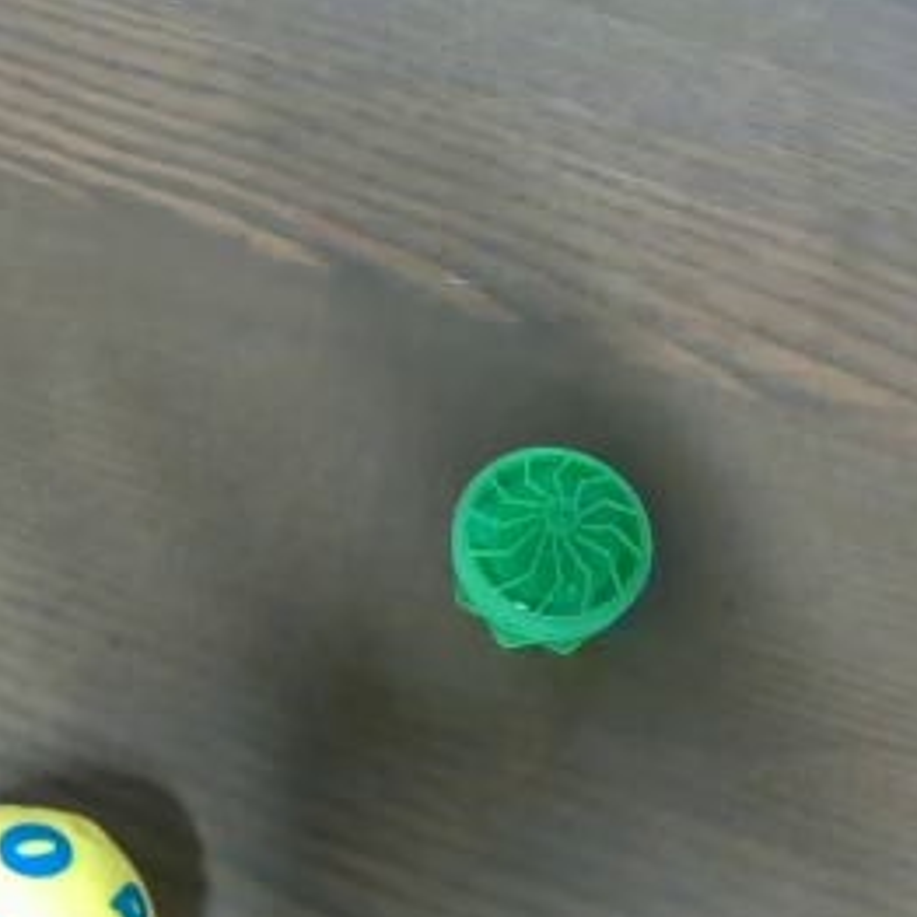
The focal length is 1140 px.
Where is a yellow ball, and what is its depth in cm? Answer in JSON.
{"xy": [57, 890], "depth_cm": 21.4}
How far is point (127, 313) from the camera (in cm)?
33.2
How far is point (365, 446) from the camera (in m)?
0.32
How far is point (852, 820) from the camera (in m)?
0.30
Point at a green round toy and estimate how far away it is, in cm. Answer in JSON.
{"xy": [547, 526], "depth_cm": 29.2}
